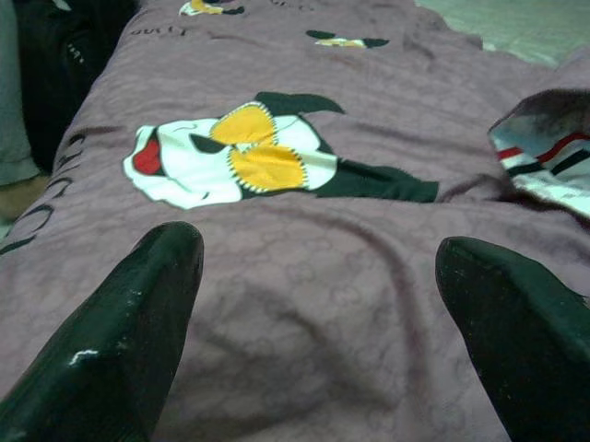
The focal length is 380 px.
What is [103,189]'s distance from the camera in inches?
11.79

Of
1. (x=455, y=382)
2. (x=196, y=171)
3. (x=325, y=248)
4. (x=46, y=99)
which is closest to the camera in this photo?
(x=455, y=382)

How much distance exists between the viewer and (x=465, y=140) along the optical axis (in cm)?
36.6

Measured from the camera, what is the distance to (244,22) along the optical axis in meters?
0.71

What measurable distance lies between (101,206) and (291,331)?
0.593 feet

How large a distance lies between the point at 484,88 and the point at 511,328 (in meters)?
0.50

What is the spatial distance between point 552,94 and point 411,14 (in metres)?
0.68

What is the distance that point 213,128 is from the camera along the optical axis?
374mm

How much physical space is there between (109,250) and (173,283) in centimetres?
16.9

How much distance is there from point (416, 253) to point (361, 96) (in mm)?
293

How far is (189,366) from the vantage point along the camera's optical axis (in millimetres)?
182

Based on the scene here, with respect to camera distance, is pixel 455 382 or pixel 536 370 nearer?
pixel 536 370

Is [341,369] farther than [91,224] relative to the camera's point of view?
No

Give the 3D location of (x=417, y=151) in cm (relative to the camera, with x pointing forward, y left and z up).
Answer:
(34.8, -11.3, 6.4)

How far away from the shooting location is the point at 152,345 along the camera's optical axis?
0.07 metres

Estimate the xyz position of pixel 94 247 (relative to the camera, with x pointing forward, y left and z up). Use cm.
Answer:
(22.9, 12.3, -1.7)

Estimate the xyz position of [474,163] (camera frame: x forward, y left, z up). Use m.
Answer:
(0.333, -0.159, 0.050)

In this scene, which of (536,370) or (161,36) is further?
(161,36)

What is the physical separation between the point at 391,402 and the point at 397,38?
2.126 ft

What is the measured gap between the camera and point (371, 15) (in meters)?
0.79

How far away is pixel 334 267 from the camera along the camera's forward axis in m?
0.21

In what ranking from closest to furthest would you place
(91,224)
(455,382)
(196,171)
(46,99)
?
(455,382)
(91,224)
(196,171)
(46,99)

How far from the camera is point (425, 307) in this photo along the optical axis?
19.7cm
